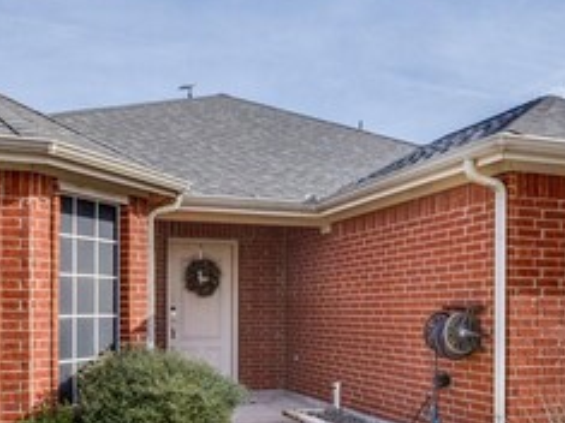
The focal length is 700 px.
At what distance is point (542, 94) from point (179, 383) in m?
5.32

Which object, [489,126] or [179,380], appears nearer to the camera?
[179,380]

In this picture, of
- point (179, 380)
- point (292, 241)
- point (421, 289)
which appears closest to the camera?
point (179, 380)

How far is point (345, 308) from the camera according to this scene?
9.54 metres

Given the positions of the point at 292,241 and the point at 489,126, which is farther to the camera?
the point at 292,241

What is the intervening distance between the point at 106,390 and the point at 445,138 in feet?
16.9

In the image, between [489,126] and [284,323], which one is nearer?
[489,126]

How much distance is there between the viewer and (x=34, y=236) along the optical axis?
6.61 metres

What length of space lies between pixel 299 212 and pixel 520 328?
4417mm

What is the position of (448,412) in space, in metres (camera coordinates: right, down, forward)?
(1.72, 2.08, 6.90)

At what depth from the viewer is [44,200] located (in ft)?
22.3

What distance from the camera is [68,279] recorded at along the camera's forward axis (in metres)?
7.12

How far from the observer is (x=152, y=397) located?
602cm

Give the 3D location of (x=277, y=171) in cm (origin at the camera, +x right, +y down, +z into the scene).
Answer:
(-6, -58, 1144)

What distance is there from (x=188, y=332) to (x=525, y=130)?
6435 millimetres

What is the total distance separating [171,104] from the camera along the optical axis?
14813 mm

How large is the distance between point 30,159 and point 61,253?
3.37ft

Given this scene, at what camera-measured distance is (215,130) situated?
1336 centimetres

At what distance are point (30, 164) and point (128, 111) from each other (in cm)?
755

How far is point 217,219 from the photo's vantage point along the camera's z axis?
10157mm

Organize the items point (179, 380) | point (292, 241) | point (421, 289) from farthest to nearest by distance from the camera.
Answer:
1. point (292, 241)
2. point (421, 289)
3. point (179, 380)

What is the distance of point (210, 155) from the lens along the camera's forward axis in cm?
1179

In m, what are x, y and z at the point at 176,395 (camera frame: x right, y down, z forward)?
(-0.94, 1.65, 6.08)
